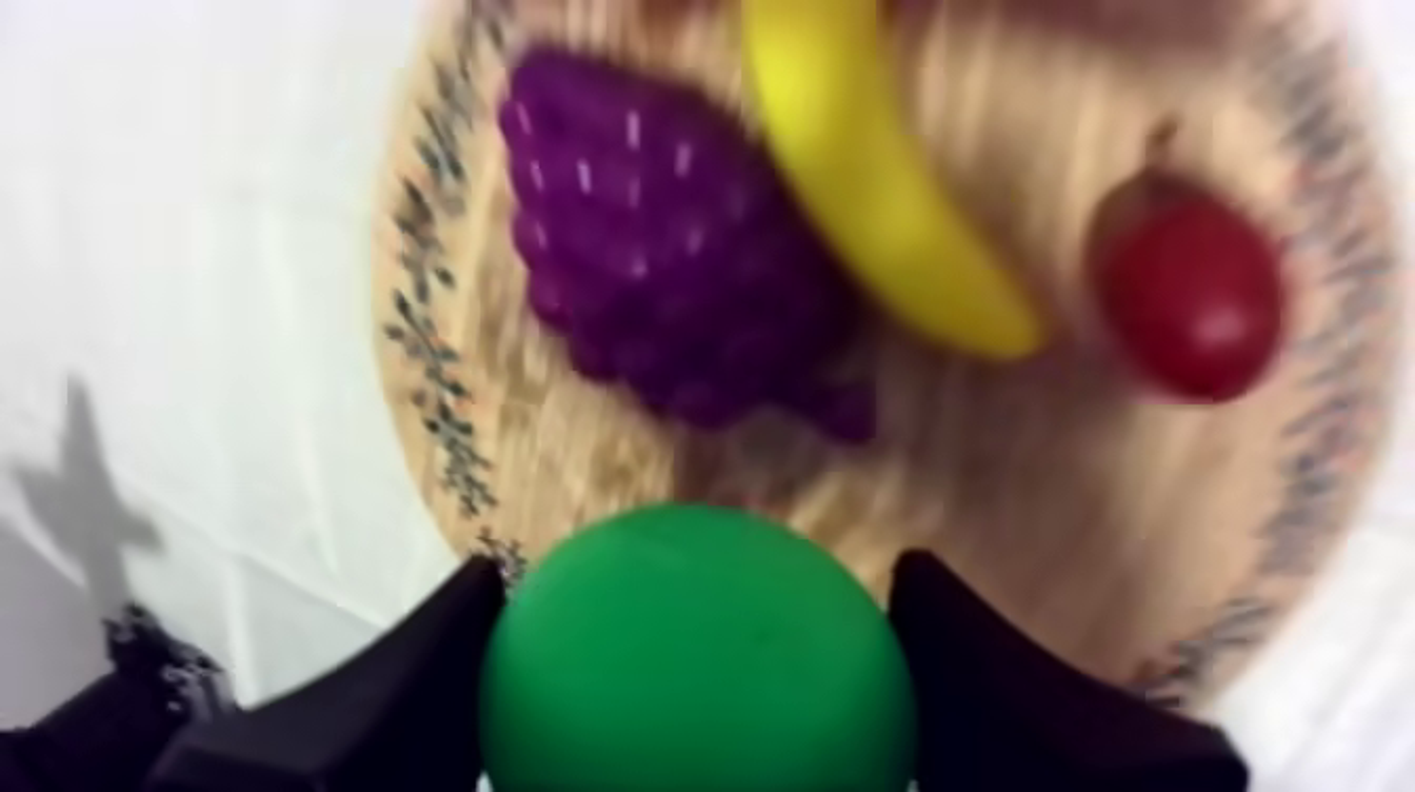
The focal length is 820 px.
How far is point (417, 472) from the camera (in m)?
0.27
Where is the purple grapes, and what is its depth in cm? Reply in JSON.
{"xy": [664, 253], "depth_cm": 18.0}
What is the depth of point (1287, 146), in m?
0.16
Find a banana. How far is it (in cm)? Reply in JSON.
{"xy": [872, 167], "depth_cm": 17.1}
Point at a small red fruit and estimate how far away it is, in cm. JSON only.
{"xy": [1190, 285], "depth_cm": 15.3}
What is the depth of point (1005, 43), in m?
0.18
